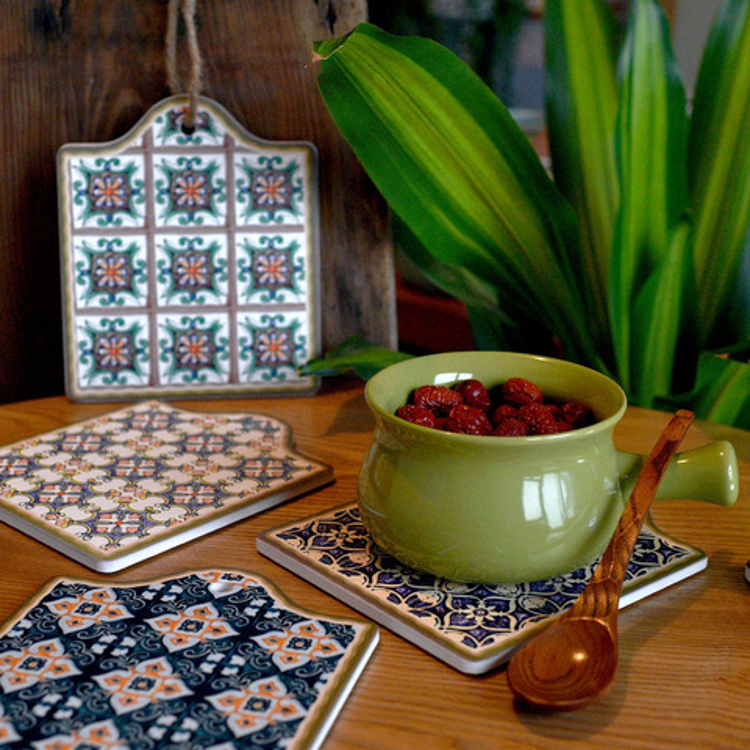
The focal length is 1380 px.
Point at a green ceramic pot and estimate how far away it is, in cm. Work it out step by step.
Position in the image: (508, 477)
Edges: (361, 477), (736, 477)
Span in the image = 736 − 361 = 375 px
True span ≈ 16.8 cm
Distance = focal length × true span / span in the image = 1380 × 16.8 / 375 = 61.8 cm
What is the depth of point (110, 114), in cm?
91.3
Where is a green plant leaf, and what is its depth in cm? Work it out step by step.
Position in the image: (460, 174)
Edges: (347, 36), (597, 361)
Span in the image = √((597 − 347)² + (361 − 36)²) = 410 px
True span ≈ 25.8 cm
Distance = focal length × true span / span in the image = 1380 × 25.8 / 410 = 86.8 cm
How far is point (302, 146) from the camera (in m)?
0.90
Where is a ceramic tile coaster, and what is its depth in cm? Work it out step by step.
Position in the image: (452, 605)
Edges: (258, 549), (702, 567)
Span in the image = √((702 − 258)² + (567 − 549)²) = 444 px
True span ≈ 20.3 cm
Distance = focal length × true span / span in the image = 1380 × 20.3 / 444 = 63.1 cm
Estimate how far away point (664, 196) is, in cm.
90.4
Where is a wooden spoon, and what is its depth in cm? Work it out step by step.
Position in the image: (592, 616)
Edges: (546, 710), (686, 413)
Span in the image = √((686 − 546)² + (710 − 413)²) = 328 px
True span ≈ 13.7 cm
Distance = focal length × true span / span in the image = 1380 × 13.7 / 328 = 57.6 cm
